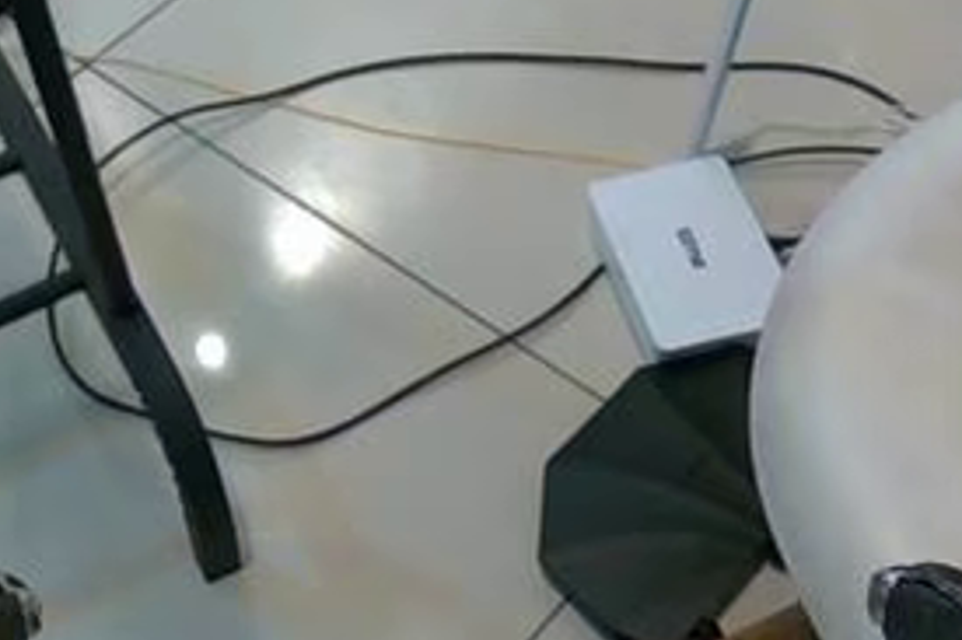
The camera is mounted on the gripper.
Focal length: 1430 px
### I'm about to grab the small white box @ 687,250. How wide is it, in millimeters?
104 mm

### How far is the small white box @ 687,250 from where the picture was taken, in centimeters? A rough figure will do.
96 cm

